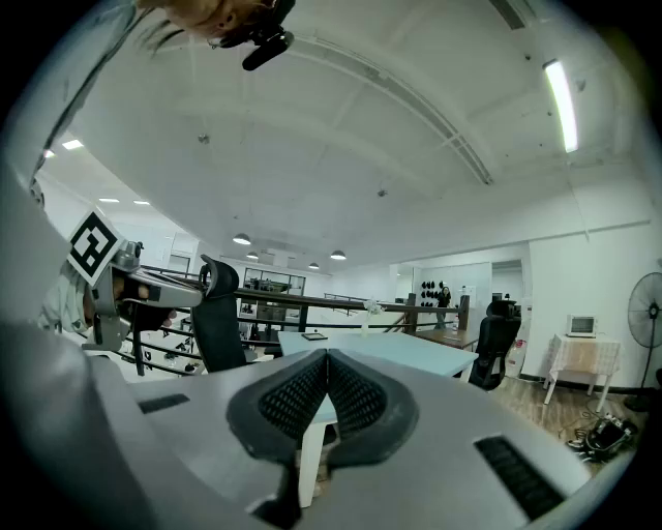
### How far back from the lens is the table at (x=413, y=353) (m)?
0.845 meters

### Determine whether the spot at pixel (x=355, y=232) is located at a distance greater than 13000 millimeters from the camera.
no

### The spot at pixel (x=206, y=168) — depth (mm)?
2459 millimeters

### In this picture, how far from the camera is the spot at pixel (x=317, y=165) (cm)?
271.5 centimeters

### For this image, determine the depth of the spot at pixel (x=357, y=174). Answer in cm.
286.9 centimeters

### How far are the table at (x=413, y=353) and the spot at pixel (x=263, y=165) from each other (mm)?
3714 millimeters

